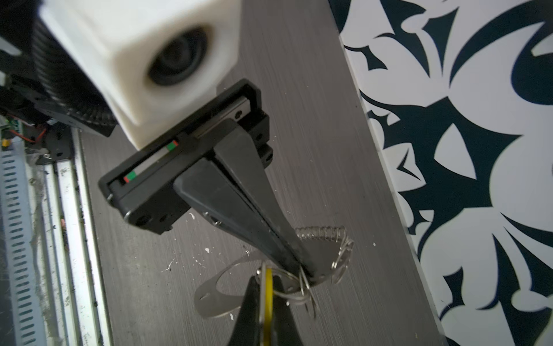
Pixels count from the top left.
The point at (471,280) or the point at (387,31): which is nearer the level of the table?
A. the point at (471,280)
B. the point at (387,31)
A. the point at (471,280)
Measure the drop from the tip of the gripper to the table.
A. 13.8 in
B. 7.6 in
A. 13.8 in
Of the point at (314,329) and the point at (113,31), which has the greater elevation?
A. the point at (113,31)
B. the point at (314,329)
A. the point at (113,31)
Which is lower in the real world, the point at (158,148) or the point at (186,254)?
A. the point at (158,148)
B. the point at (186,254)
B. the point at (186,254)
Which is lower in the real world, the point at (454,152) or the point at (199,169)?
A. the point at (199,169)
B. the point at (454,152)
B. the point at (454,152)
